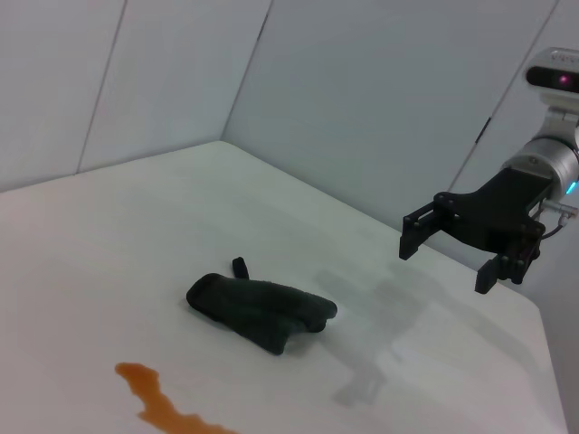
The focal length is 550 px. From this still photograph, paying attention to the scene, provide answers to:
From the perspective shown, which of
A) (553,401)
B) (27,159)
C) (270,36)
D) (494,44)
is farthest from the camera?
(270,36)

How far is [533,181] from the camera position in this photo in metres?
0.479

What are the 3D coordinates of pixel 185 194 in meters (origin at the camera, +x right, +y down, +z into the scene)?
(-0.129, -0.033, 0.718)

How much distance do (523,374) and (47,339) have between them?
20.87 inches

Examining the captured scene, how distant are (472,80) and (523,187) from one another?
1.422ft

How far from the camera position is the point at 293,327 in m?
0.506

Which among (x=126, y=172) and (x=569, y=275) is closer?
(x=126, y=172)

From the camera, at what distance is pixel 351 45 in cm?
89.2

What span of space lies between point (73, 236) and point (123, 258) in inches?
2.01

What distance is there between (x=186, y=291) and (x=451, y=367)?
30.1cm

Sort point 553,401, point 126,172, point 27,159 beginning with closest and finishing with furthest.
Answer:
1. point 27,159
2. point 553,401
3. point 126,172

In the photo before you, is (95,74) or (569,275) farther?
(569,275)

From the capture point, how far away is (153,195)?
2.222 ft

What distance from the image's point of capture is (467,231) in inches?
17.43

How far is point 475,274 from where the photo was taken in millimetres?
900

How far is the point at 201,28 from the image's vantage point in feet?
2.420

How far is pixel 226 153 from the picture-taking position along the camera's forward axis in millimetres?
937

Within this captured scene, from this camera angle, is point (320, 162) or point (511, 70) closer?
point (511, 70)

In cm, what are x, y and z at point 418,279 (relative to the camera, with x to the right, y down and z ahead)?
(19.1, 8.5, 78.3)

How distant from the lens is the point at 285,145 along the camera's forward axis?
3.172 ft

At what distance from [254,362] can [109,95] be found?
351mm

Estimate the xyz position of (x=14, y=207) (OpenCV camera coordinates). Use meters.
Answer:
(-0.256, -0.012, 0.531)

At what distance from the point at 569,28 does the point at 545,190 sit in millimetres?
457
